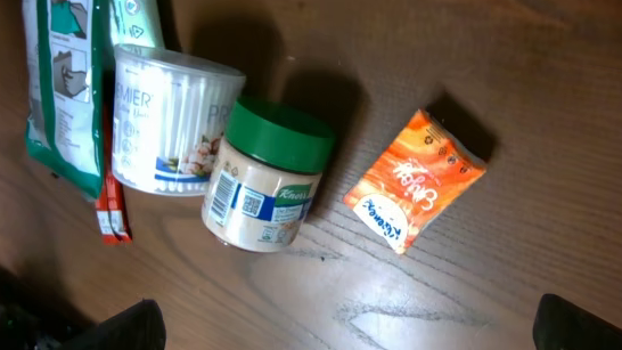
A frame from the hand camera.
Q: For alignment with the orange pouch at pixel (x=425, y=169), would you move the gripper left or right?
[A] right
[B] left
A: A
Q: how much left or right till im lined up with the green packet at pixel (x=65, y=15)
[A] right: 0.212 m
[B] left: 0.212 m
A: B
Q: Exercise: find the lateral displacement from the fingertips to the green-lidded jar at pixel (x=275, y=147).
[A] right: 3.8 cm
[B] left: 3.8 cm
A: B
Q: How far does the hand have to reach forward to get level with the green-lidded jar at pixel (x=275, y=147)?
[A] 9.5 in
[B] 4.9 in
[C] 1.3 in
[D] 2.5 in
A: B
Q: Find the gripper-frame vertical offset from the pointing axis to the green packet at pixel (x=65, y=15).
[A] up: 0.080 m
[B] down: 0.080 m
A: A
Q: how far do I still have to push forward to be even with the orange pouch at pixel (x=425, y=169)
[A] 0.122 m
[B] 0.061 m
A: A
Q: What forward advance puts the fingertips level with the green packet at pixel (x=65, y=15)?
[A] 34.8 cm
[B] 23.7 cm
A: B
